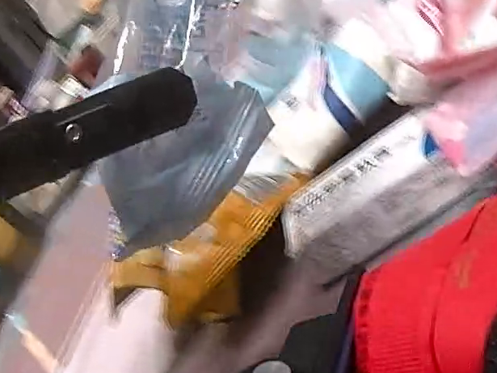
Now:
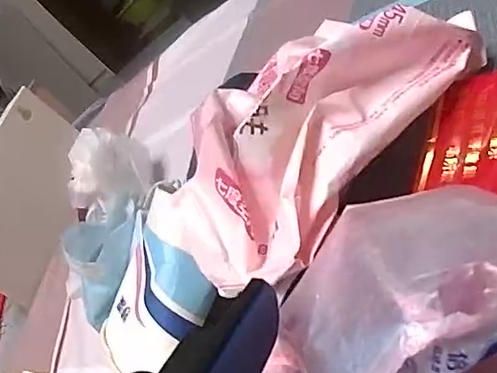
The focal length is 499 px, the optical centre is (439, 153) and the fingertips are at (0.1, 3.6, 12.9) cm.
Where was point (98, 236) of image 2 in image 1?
[272, 50]
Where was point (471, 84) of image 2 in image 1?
out of view
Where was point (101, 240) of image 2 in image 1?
[274, 53]
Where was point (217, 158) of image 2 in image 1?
out of view
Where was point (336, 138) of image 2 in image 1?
out of view
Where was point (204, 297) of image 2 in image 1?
[374, 101]
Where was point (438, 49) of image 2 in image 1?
out of view
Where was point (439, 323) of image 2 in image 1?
out of view
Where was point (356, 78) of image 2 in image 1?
out of view
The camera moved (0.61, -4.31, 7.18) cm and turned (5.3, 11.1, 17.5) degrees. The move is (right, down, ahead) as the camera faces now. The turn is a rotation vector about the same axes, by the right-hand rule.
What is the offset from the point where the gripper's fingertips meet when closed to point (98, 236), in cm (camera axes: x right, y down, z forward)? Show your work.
In image 1: (272, 50)
Lens distortion: too large to triangulate
Depth ≈ 23.5 cm
Right of the camera ≈ -19.7 cm
Down from the camera ≈ 4.8 cm
From the fingertips = (right, down, depth) − fingertips = (-19.7, 4.8, 23.5) − (0.1, 3.6, 12.9) = (-19.8, 1.2, 10.6) cm
Between the fingers? no
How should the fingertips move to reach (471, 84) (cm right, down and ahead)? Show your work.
In image 1: out of view, so can't triangulate
Depth ≈ 18.1 cm
Right of the camera = (x − centre x) × depth / focal length = (471 − 439) × 18.1 / 499 = 1.2 cm
Down from the camera = (y − centre y) × depth / focal length = (84 − 153) × 18.1 / 499 = -2.5 cm
From the fingertips = (right, down, depth) − fingertips = (1.2, -2.5, 18.1) − (0.1, 3.6, 12.9) = (1.1, -6.1, 5.2) cm
Between the fingers? no
